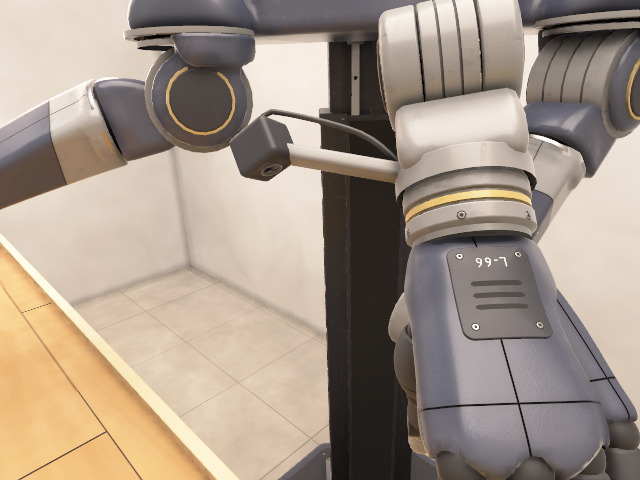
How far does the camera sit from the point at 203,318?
6.873ft

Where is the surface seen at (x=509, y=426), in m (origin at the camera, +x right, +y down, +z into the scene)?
(0.063, 0.062, 0.142)

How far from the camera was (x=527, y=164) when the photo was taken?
190mm

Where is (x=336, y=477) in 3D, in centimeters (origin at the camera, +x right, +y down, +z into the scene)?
(3.3, 47.5, 85.7)

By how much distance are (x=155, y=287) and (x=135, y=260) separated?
0.194 meters

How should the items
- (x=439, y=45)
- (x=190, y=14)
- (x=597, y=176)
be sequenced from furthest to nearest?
(x=597, y=176) → (x=190, y=14) → (x=439, y=45)

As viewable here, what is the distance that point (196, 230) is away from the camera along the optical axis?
2.523 metres

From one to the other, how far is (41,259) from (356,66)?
2.097 meters

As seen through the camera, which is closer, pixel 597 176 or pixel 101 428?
pixel 101 428

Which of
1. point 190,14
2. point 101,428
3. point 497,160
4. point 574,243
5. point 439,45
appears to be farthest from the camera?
point 574,243

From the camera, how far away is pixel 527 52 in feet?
3.406

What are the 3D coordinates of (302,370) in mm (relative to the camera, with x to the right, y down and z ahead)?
(-70, 518, 1701)

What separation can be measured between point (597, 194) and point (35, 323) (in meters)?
1.182

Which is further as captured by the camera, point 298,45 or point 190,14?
point 298,45

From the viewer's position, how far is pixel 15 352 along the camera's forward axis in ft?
1.973

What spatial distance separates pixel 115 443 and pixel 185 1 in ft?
1.449

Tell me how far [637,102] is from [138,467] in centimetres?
59.6

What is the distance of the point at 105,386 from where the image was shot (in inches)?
20.79

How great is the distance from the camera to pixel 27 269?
2.762ft

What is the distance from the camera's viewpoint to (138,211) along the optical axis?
2.386 metres

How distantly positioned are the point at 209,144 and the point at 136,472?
1.072ft

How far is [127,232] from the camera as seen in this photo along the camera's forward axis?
2369 millimetres

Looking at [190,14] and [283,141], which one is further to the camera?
[190,14]
